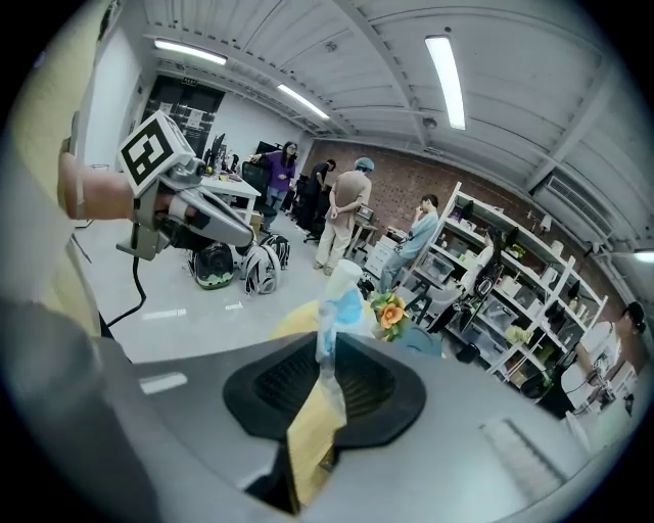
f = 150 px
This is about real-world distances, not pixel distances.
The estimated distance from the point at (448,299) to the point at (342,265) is 1.35 metres.
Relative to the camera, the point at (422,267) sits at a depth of 2.04 metres.
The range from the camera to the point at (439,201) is 2.37 metres.
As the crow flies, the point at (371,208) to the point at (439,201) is 1.39 metres.
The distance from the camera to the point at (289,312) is 1.30 metres.
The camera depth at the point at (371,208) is 3.22 metres.
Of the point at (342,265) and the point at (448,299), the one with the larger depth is the point at (448,299).
